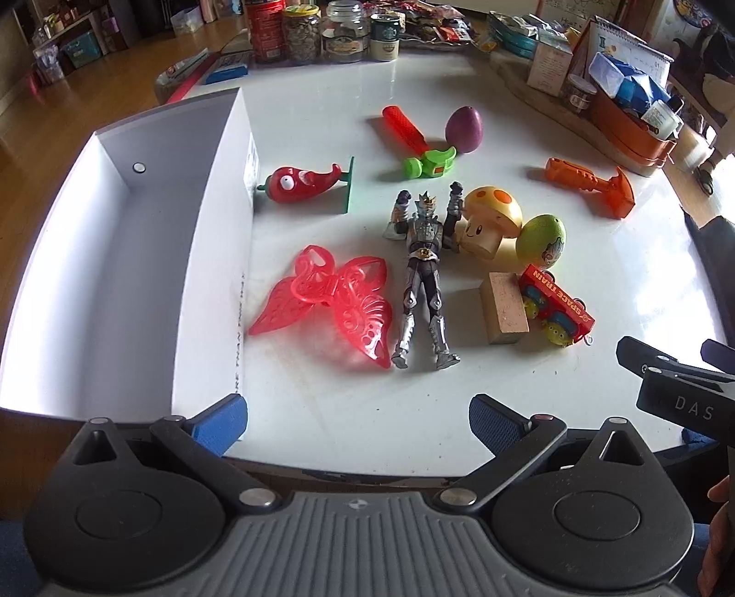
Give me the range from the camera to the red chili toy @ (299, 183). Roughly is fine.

33 centimetres

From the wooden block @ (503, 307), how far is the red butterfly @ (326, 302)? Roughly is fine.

15 centimetres

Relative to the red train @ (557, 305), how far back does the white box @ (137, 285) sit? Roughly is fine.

4 centimetres

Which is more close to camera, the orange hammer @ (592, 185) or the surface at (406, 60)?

The orange hammer @ (592, 185)

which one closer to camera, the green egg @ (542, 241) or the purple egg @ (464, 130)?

The green egg

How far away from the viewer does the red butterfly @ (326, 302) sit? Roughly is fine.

29 centimetres

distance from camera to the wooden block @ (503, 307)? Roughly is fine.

28 centimetres

